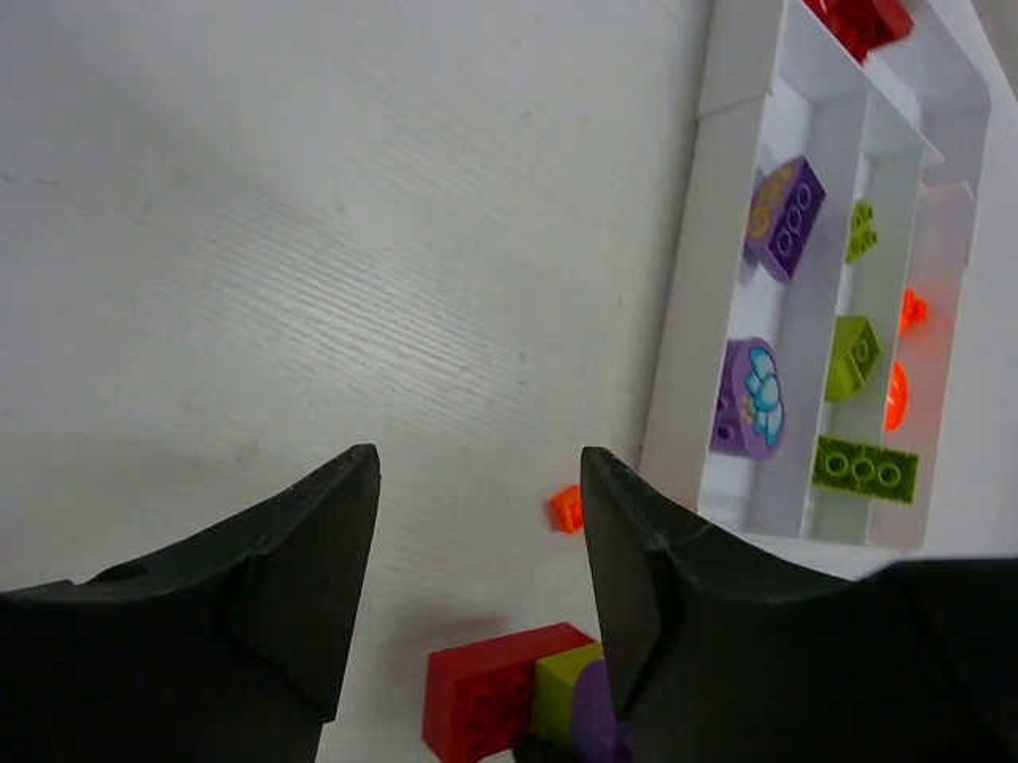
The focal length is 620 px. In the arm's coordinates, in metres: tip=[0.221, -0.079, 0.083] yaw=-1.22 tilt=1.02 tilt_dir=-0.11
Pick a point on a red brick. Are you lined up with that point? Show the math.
Red brick: pixel (485, 692)
Where the gripper would land, going straight down: (353, 432)
Gap right in the picture ~ 0.025 m
Gap up in the picture ~ -0.082 m
Picture right, in the arm's axes = (cos(yaw), sin(yaw)) = (cos(-1.22), sin(-1.22)) = (0.344, -0.939)
Picture up, in the arm's axes = (-sin(yaw), cos(yaw)) = (0.939, 0.344)
Move = gap right * picture right + gap up * picture up = 0.025 * (0.344, -0.939) + (-0.082) * (0.939, 0.344) = (-0.068, -0.052) m
New position = tip + move = (0.221, -0.079) + (-0.068, -0.052) = (0.153, -0.131) m
Length of the move = sqrt((-0.068)**2 + (-0.052)**2) = 0.086 m
Lined up (within 0.02 m)? 0.086 >= 0.02, so no
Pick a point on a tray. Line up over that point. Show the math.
Tray: pixel (684, 350)
Where the gripper would land, going straight down: (353, 432)
Gap right in the picture ~ 0.158 m
Gap up in the picture ~ 0.032 m
Picture right, in the arm's axes = (cos(yaw), sin(yaw)) = (cos(-1.22), sin(-1.22)) = (0.344, -0.939)
Picture up, in the arm's axes = (-sin(yaw), cos(yaw)) = (0.939, 0.344)
Move = gap right * picture right + gap up * picture up = 0.158 * (0.344, -0.939) + 0.032 * (0.939, 0.344) = (0.084, -0.137) m
New position = tip + move = (0.221, -0.079) + (0.084, -0.137) = (0.305, -0.216) m
Length of the move = sqrt(0.084**2 + (-0.137)**2) = 0.161 m
Lined up before the move (within 0.02 m)? 0.161 >= 0.02, so no
